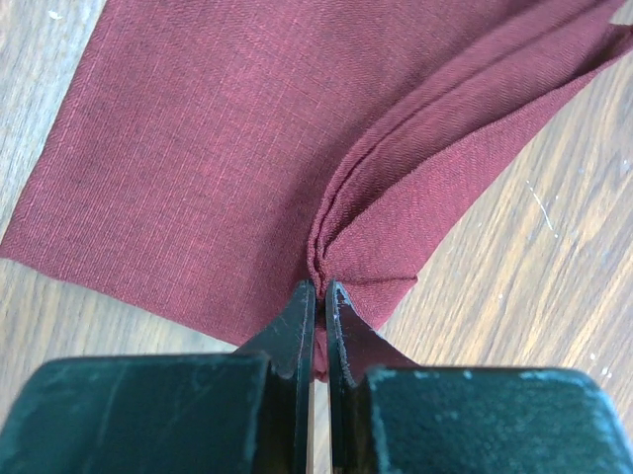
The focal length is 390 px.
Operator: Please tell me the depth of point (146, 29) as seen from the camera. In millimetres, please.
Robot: Estimated at 164 millimetres.
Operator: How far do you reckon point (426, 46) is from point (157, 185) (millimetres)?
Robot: About 148 millimetres.
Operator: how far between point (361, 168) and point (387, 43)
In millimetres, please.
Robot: Roughly 64 millimetres.
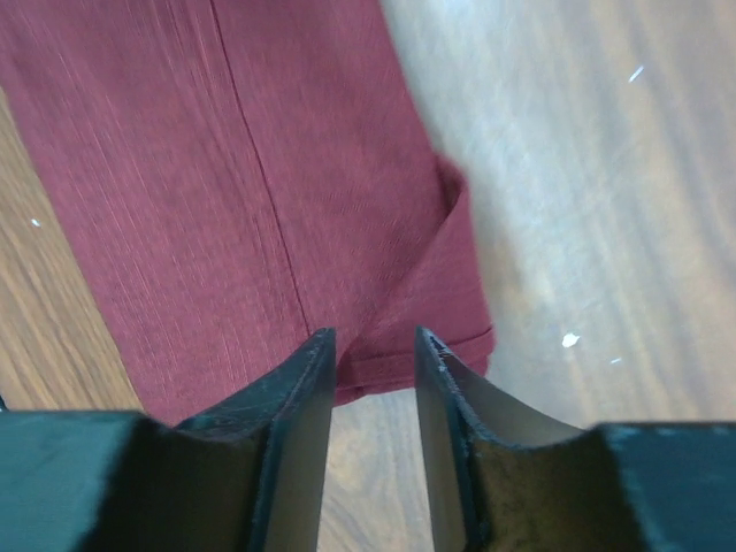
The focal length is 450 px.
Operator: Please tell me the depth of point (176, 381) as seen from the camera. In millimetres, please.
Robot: Estimated at 221 millimetres.
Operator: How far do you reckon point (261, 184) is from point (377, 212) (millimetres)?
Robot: About 52 millimetres.
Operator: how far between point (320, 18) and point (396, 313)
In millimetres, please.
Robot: Roughly 118 millimetres.
